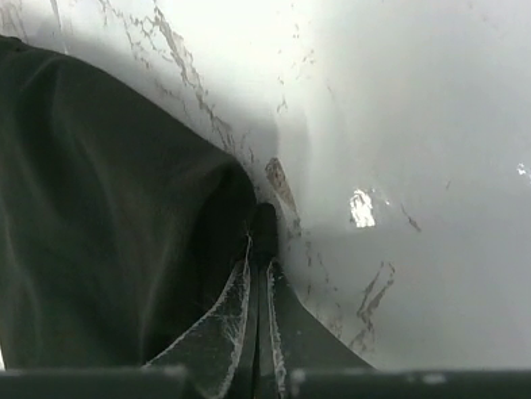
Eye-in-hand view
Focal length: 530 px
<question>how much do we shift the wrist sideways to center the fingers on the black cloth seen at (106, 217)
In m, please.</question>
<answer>left 0.058</answer>
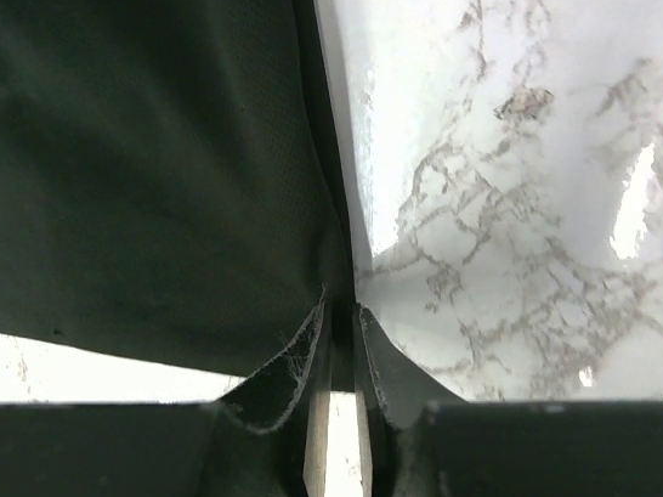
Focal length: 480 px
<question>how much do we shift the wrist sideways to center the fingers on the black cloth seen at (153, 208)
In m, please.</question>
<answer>left 0.063</answer>
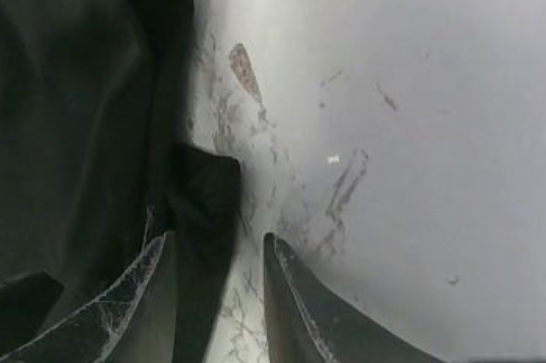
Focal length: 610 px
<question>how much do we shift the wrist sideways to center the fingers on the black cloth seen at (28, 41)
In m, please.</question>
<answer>left 0.059</answer>
